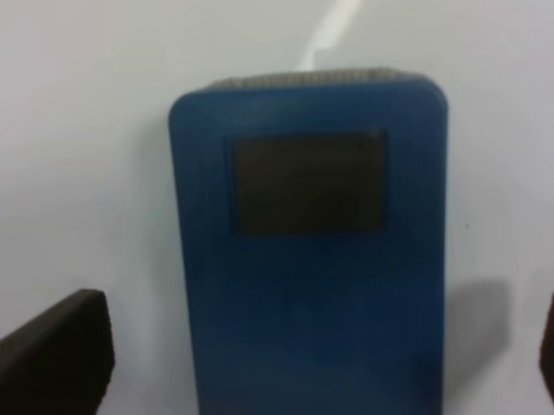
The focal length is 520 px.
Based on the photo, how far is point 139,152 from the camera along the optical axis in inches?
4.54

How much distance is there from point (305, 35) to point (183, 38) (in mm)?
26

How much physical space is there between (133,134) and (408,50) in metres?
0.060

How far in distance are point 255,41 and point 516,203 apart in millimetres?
62

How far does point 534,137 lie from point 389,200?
0.035m

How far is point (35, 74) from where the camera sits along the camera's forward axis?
0.381 ft

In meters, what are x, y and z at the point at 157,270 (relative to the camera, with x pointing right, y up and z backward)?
(-0.027, -0.015, -0.119)

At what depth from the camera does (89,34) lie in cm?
11.3

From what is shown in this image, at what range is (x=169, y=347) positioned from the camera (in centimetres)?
12.2

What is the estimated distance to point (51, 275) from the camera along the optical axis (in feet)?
0.404

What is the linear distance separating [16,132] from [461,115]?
9.5cm

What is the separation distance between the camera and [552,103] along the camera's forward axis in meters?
0.101

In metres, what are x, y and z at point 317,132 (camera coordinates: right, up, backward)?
(0.007, 0.012, -0.089)

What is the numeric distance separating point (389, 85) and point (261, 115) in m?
0.021

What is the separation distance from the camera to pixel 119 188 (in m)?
0.117

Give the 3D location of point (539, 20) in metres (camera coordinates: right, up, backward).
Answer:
(0.049, 0.034, -0.099)

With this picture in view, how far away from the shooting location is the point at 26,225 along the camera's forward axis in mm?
122

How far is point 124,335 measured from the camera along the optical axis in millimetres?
123
